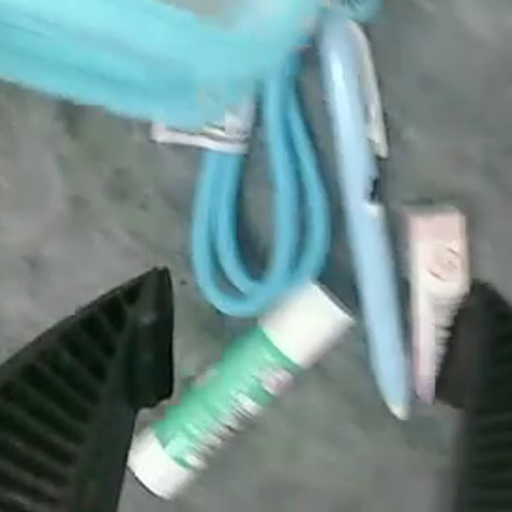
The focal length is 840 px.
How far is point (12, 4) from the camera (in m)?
0.157
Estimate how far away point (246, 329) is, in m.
0.269
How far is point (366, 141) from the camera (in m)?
0.258
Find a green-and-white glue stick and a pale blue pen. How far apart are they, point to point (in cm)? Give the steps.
Green-and-white glue stick: at (259, 366), depth ≈ 25.3 cm
Pale blue pen: at (340, 38), depth ≈ 25.1 cm
Gap in the image plane ≈ 10.1 cm
Depth gap = 25.3 − 25.1 = 0.2 cm
Total distance = √(gap in the image plane² + depth gap²) = √(10.1² + 0.2²) = 10.1 cm
